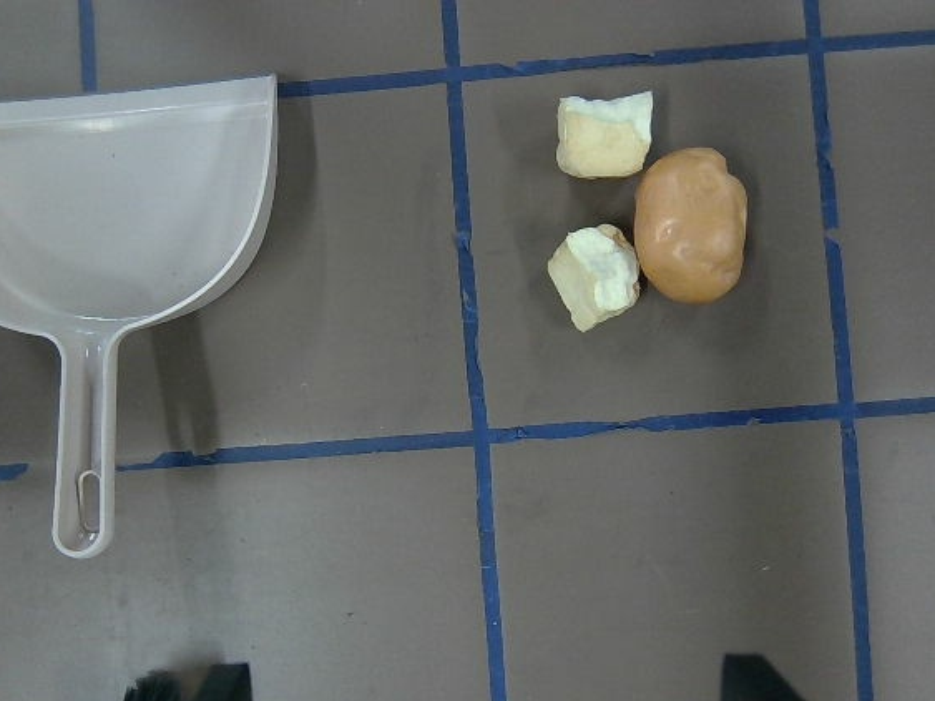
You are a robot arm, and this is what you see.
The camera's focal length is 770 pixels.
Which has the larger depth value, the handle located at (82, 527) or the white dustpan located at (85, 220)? white dustpan
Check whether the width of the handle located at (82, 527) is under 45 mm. Yep.
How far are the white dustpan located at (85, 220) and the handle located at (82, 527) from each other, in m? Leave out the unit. 0.208
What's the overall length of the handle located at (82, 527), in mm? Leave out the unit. 130
